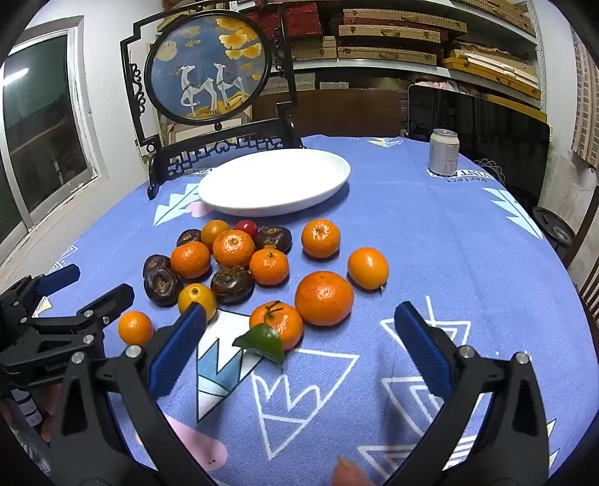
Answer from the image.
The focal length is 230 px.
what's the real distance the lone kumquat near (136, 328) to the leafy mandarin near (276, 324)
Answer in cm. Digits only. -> 12.8
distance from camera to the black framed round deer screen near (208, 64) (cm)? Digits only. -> 38.5
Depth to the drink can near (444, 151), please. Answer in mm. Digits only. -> 362
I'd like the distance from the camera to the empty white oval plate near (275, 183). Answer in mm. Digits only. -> 393
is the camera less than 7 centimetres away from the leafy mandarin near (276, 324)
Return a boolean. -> False
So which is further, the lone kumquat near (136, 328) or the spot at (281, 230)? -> spot at (281, 230)
